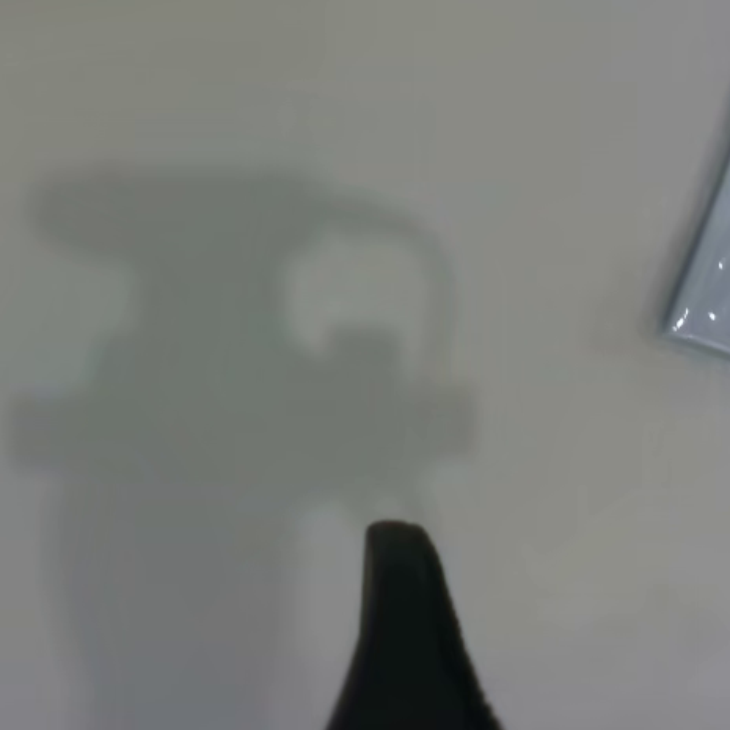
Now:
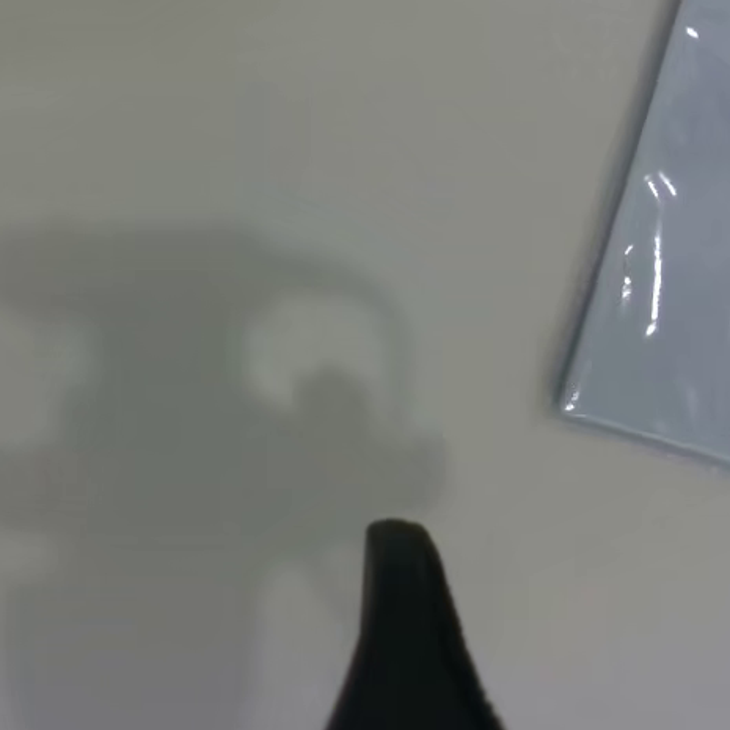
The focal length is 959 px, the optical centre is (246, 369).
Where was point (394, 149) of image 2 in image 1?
[517, 58]
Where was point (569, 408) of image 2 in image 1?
[676, 329]
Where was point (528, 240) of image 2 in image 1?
[648, 158]
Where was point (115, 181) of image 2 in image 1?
[233, 80]
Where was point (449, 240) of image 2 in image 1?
[567, 154]
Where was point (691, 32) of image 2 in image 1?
out of view
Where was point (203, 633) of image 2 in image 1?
[297, 530]
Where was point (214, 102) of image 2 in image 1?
[337, 3]
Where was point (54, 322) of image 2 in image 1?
[167, 220]
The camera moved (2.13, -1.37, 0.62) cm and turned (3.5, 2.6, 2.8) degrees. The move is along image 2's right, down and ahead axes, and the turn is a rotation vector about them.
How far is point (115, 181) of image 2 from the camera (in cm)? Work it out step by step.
Match in image 1: (233, 80)
Lens distortion: small
Without the rotation = (233, 80) rotated by (-3.5, -2.6, -2.8) degrees = (177, 144)
Shift in x = 177 - 115 = 62 px
Pixels from centre = 177 - 246 = -69 px
Depth = (focal length * move right - pixels from centre * move ahead) / shift = (959 * 2.13 - (-69) * 0.62) / 62 = (2042.67 - (-42.78)) / 62 = 2085.45 / 62 = 33.6 cm
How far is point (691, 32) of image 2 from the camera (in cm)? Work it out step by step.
Match in image 1: out of view, so can't triangulate
Estimated depth ~ 34.4 cm
